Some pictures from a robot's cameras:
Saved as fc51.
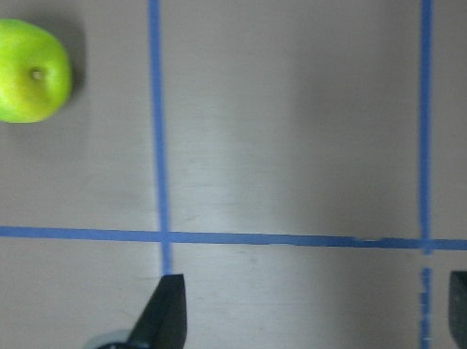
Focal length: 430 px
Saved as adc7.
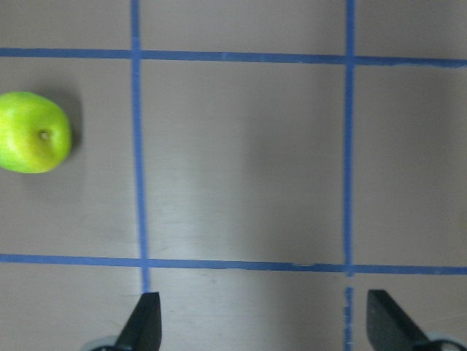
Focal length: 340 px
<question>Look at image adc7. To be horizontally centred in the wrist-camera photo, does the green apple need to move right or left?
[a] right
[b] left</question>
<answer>[a] right</answer>
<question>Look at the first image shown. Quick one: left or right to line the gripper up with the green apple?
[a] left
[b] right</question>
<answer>[a] left</answer>
